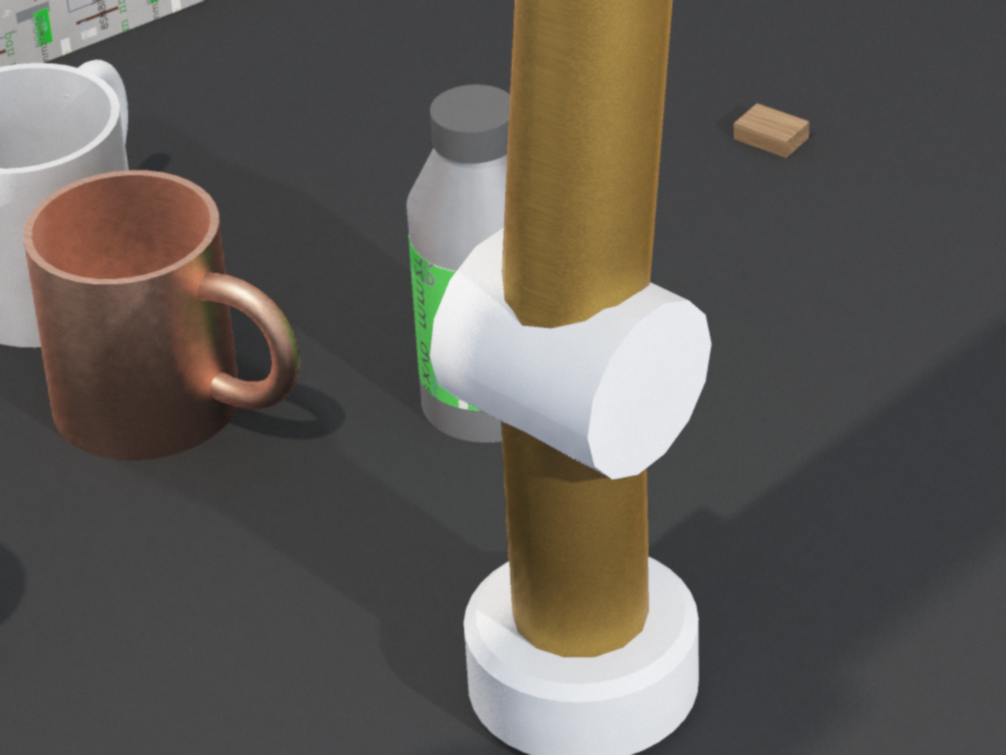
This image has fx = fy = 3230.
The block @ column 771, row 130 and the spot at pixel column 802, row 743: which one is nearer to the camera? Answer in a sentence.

The spot at pixel column 802, row 743 is closer to the camera.

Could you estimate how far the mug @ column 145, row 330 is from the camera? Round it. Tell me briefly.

It's roughly 114 cm from the lens.

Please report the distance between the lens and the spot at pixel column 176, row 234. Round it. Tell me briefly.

Its depth is about 119 cm.

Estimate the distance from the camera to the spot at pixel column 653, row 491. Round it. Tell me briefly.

Looks like 115 cm.

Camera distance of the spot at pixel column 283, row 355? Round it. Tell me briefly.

Roughly 115 cm.

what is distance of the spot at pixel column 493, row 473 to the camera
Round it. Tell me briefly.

About 116 cm.

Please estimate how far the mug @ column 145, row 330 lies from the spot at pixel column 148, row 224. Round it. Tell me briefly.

approx 7 cm

